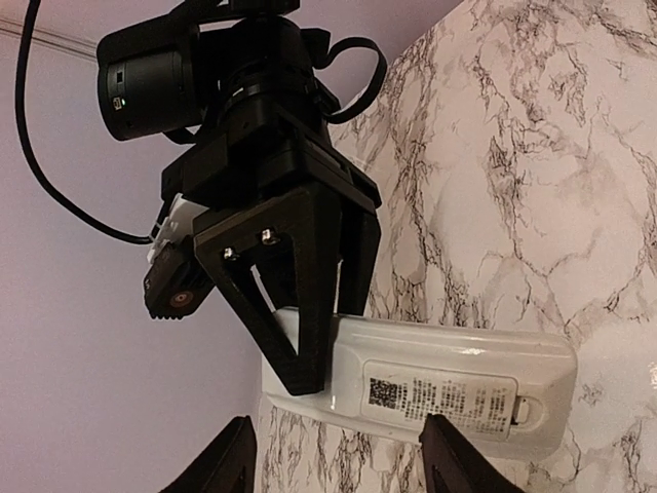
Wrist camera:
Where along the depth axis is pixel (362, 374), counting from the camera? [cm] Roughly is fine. 13 centimeters
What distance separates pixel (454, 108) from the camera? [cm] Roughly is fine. 38 centimeters
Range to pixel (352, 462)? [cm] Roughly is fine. 34 centimeters
